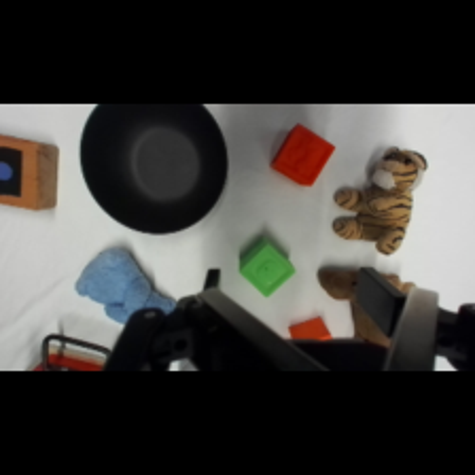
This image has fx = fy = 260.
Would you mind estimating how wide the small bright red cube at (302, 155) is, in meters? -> That'd be about 0.056 m.
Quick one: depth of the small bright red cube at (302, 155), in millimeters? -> 317 mm, roughly.
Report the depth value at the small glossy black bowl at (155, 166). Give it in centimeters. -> The small glossy black bowl at (155, 166) sits about 36.1 cm away.
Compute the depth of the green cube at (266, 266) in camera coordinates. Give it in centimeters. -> I'd estimate 34.9 cm.
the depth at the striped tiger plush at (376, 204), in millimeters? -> Somewhere near 320 mm.
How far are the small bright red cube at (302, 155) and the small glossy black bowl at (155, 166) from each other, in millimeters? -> Looks like 200 mm.
